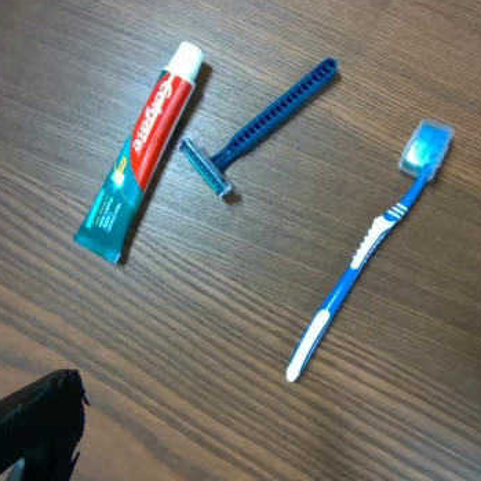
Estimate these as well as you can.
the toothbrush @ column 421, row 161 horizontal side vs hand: right
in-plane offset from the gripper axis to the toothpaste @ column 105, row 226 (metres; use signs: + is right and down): -0.122, 0.047
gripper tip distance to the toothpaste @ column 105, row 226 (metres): 0.224
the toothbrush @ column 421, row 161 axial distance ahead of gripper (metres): 0.200
